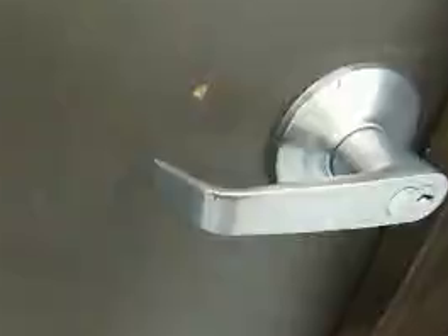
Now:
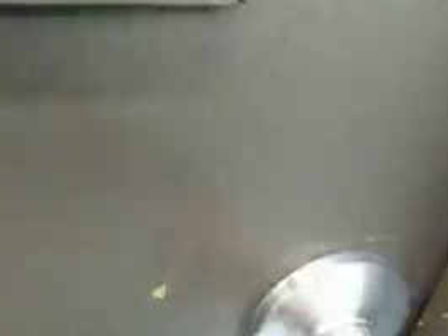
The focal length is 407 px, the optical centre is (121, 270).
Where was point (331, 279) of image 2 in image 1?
[347, 89]
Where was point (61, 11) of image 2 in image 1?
out of view
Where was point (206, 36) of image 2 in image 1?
out of view
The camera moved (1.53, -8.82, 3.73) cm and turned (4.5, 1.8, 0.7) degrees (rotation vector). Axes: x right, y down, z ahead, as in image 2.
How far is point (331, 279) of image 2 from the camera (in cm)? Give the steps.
Match in image 1: (347, 89)
Lens distortion: small
With the camera's turn undone = (347, 89) rotated by (-4.5, -1.8, -0.7) degrees = (322, 126)
Disparity in y = 126 - 279 = -153 px
Pixels from centre = 126 - 270 = -144 px
Depth = (focal length * move down - pixels from centre * move ahead) / disparity = (407 * (-8.82) - (-144) * 3.73) / (-153) = (-3589.74 - (-537.12)) / (-153) = -3052.62 / (-153) = 20.0 cm
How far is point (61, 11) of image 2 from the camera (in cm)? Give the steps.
Match in image 1: out of view, so can't triangulate
Depth ≈ 12.4 cm
